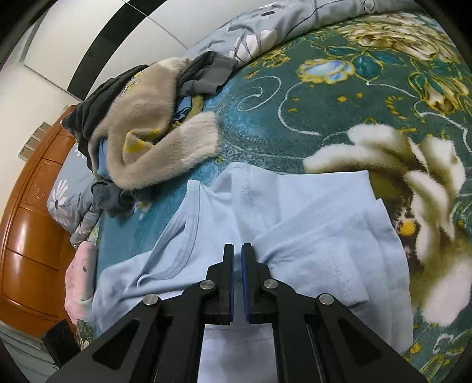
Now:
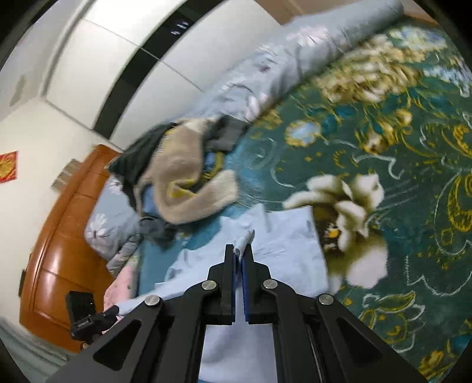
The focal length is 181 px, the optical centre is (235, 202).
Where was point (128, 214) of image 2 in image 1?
[90, 178]
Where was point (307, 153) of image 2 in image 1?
[338, 92]
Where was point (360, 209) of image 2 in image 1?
[440, 189]
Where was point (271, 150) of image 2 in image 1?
[275, 89]
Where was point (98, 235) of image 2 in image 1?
[59, 205]
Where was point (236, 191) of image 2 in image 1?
[215, 141]
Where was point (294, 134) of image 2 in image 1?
[311, 70]
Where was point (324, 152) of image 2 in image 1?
[366, 93]
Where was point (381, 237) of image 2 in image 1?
[467, 242]
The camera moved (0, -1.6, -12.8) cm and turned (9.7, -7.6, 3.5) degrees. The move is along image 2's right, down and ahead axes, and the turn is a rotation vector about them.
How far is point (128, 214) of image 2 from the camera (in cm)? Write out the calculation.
In image 1: (90, 178)
Lens distortion: too large to triangulate
Depth by eye ~ 75.3 cm
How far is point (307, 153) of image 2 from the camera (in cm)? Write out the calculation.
In image 1: (338, 92)
Lens distortion: too large to triangulate
Depth by eye ~ 26.4 cm
